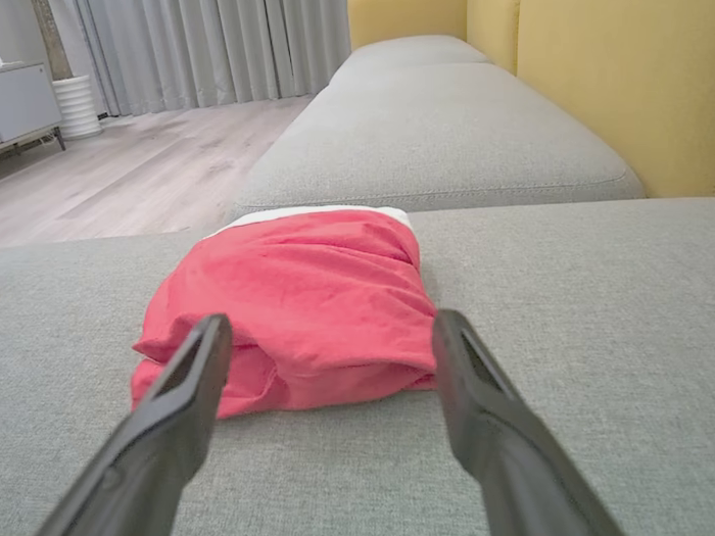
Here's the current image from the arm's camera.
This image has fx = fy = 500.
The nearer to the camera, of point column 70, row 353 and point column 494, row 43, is point column 70, row 353.
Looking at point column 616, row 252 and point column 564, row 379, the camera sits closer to point column 564, row 379.
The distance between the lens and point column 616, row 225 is 41.3 cm.
